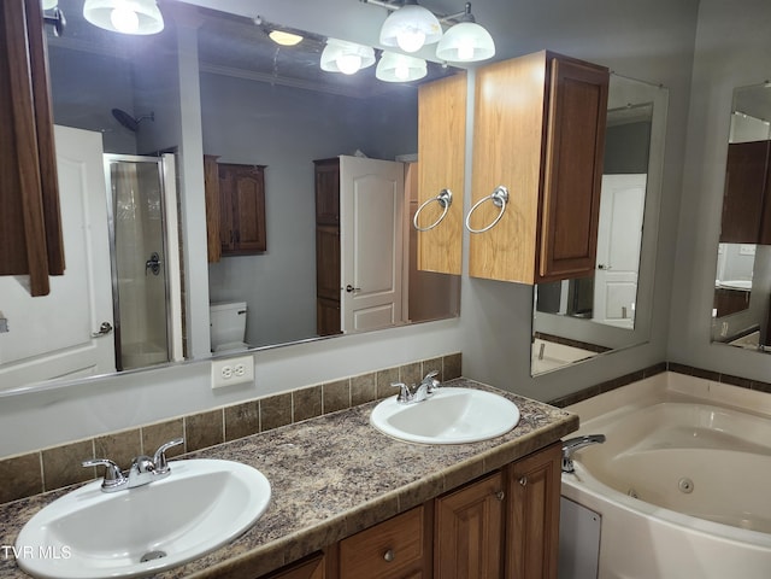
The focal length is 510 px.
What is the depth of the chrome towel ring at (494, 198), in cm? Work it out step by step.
Edges: (468, 231), (508, 190)
Physical span: about 20.7 cm
Apparent span = sqrt((508 - 468)^2 + (231 - 190)^2) = 57 px
Depth = focal length * physical span / apparent span = 510 * 20.7 / 57 = 185.2 cm
